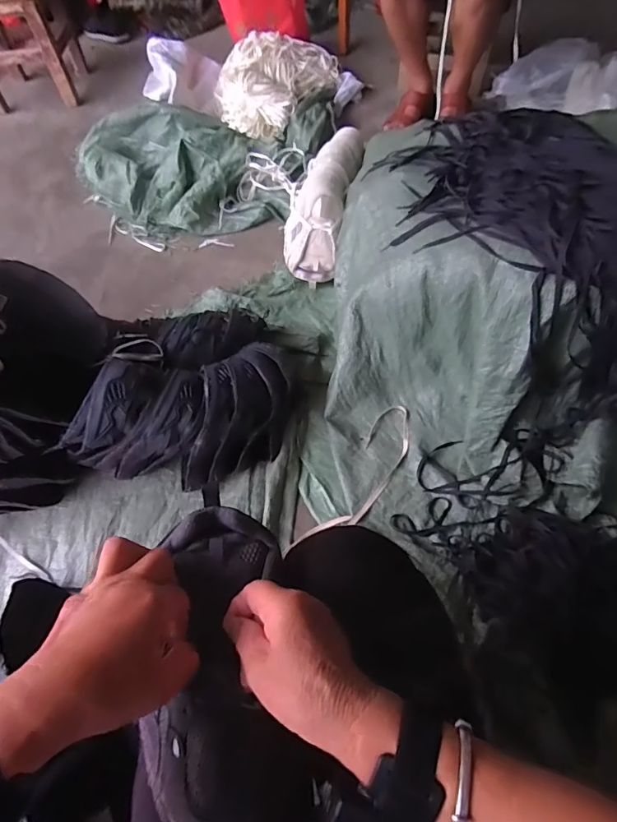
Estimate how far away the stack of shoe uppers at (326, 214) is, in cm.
112.1
